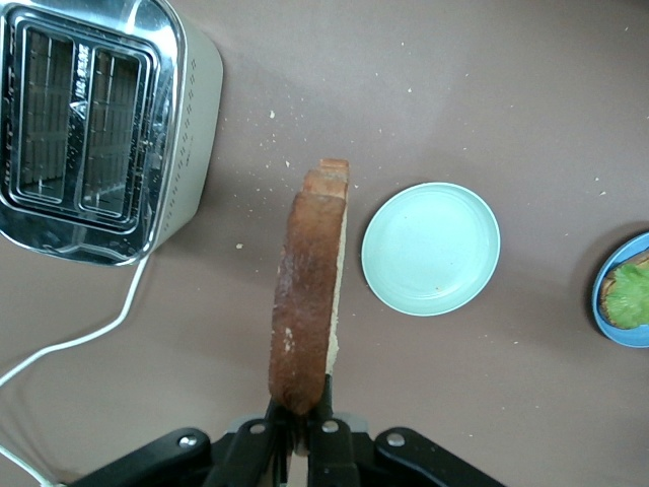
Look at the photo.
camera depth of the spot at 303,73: 496 mm.
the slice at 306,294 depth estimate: 114 mm.
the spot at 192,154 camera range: 413 mm.
